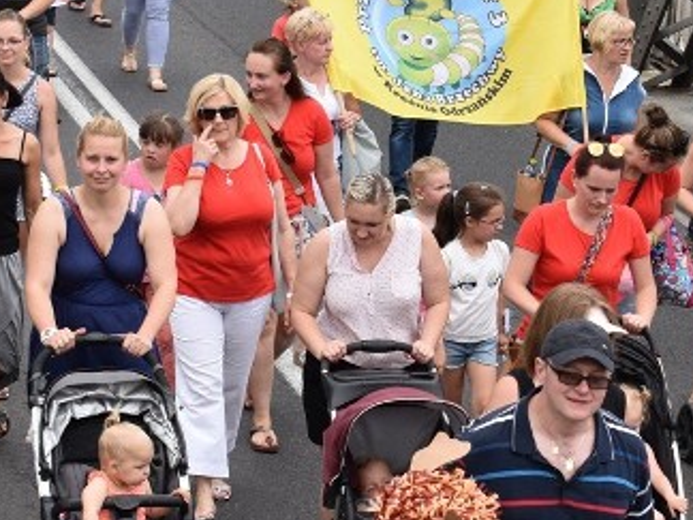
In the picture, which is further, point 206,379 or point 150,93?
point 150,93

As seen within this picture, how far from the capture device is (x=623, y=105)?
1438cm

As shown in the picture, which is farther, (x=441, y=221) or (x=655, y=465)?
(x=441, y=221)

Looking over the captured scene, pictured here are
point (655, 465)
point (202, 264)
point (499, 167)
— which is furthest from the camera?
point (499, 167)

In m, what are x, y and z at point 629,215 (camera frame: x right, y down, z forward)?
(1.17, -0.19, 11.51)

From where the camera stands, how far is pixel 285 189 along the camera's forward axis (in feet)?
43.0

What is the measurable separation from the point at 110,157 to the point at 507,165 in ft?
24.6

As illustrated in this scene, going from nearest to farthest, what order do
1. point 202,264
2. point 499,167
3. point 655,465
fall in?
point 655,465, point 202,264, point 499,167

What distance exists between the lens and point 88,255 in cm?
1117

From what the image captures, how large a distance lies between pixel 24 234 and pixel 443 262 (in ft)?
10.8

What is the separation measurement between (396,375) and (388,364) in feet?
0.64

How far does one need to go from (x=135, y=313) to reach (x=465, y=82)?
3497mm

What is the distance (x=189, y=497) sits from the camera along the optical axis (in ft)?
36.8

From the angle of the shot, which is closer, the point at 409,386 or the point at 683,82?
the point at 409,386

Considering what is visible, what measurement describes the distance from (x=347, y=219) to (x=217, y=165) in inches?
31.9

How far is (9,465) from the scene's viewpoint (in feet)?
42.3

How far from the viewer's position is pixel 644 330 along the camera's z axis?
11.6m

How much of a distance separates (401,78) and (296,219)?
1.31 metres

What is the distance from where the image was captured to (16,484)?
1262cm

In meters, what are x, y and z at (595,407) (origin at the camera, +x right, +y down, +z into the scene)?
(0.70, 0.42, 7.85)

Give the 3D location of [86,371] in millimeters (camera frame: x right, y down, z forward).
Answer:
(-1027, 440, 11039)

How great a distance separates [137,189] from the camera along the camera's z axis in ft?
38.8

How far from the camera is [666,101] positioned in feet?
67.2
